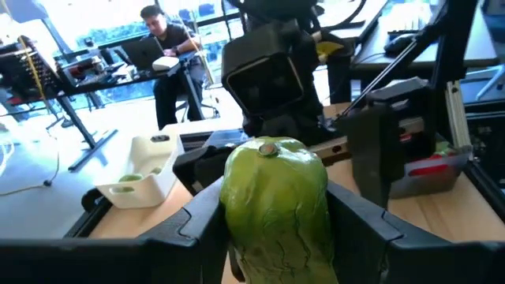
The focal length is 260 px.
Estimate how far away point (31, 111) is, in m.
3.723
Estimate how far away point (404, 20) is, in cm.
91.7
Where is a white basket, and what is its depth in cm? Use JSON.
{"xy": [153, 153], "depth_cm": 68.7}
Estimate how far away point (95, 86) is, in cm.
198.7
